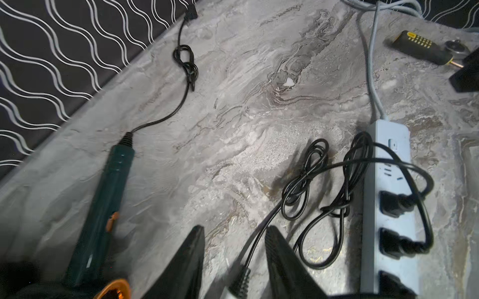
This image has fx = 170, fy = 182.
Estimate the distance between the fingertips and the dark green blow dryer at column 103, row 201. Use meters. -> 0.221
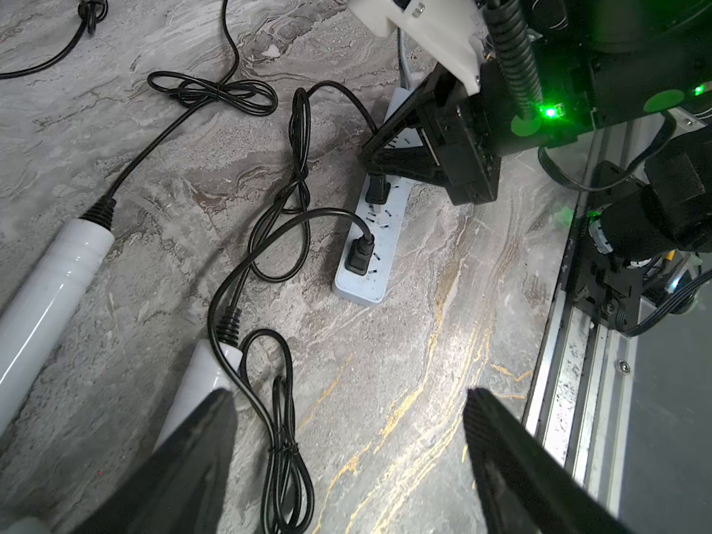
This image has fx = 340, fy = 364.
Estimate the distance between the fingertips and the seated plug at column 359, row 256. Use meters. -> 0.192
